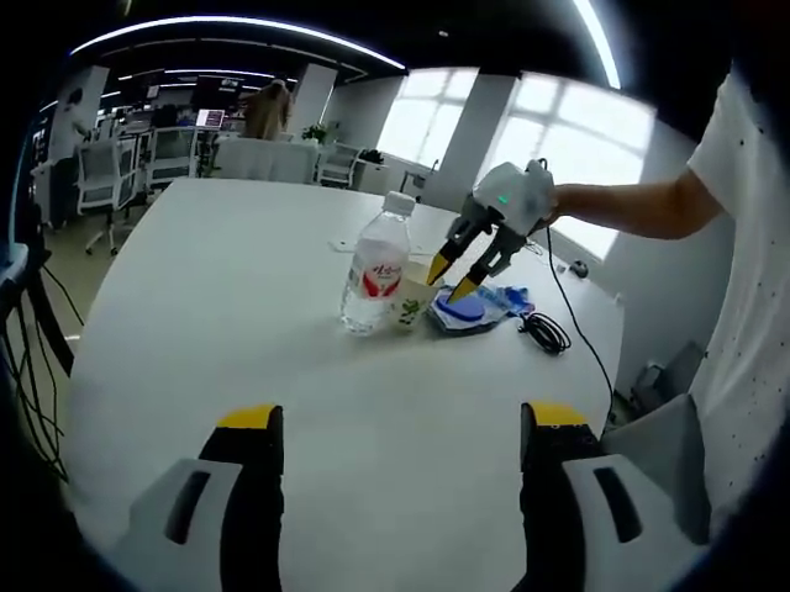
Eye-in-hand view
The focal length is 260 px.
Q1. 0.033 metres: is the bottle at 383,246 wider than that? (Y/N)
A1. Y

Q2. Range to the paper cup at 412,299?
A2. 0.333 metres

